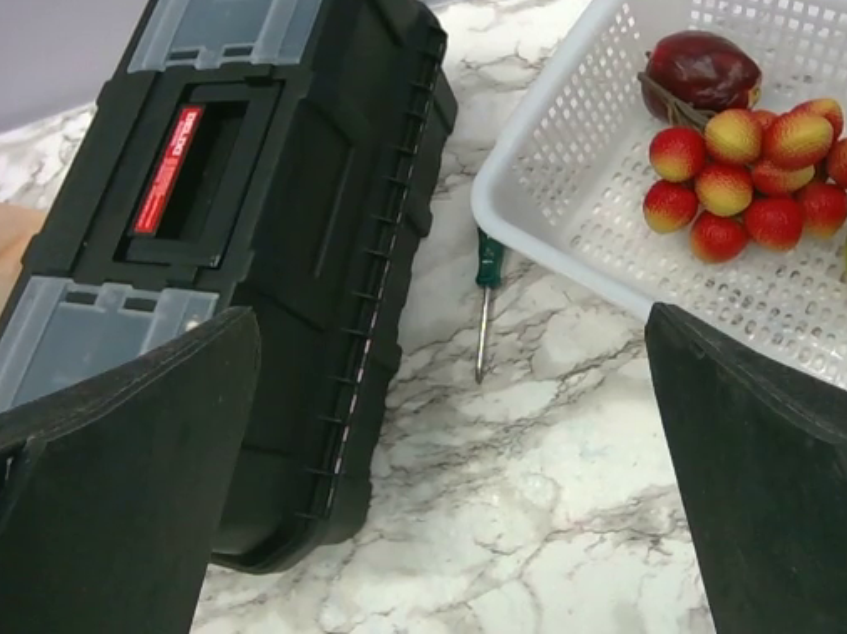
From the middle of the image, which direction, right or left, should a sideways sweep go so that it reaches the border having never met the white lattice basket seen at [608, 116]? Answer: left
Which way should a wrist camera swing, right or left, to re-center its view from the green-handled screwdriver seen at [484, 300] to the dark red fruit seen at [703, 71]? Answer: right
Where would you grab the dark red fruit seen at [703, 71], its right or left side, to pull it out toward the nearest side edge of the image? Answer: right
